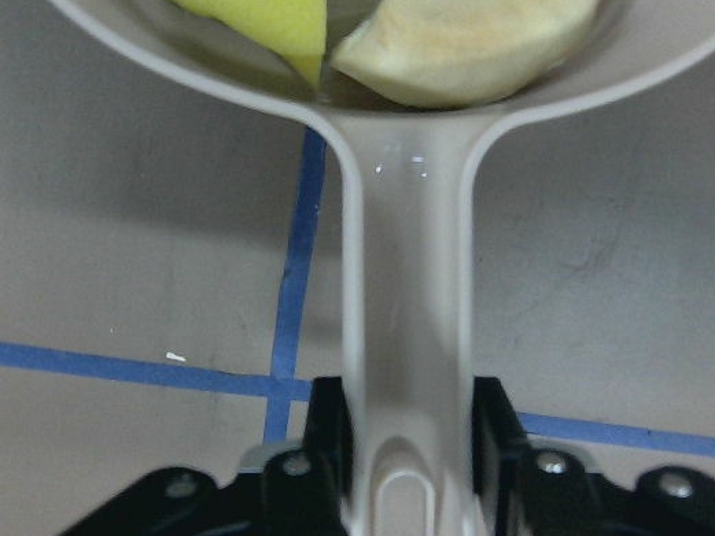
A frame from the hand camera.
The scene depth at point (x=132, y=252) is 9.9 inches.
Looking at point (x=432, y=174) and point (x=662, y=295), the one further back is point (x=662, y=295).
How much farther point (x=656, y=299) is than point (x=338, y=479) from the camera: 6.2 inches.
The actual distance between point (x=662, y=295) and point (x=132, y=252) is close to 8.8 inches.
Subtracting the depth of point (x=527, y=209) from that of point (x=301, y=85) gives -3.0 inches.
